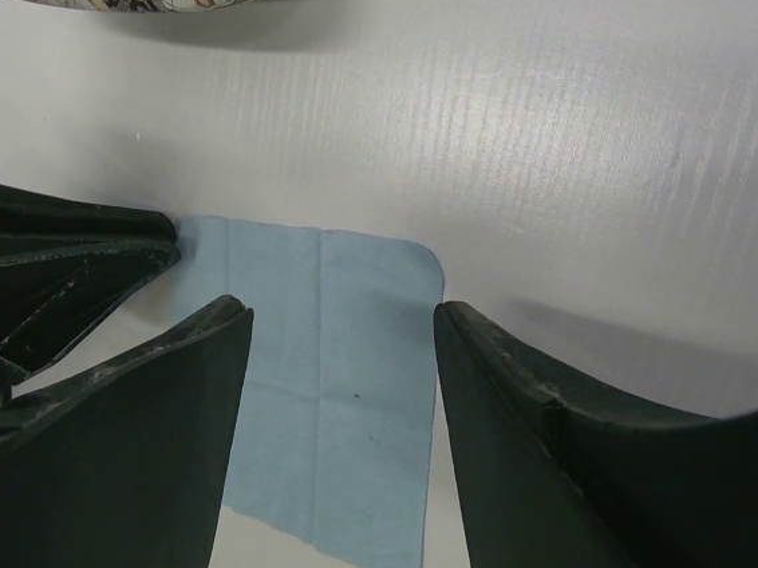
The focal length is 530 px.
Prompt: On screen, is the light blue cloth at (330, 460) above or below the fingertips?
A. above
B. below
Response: B

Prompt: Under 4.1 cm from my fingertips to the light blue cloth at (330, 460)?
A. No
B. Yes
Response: A

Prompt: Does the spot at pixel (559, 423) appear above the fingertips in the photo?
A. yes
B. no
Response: B

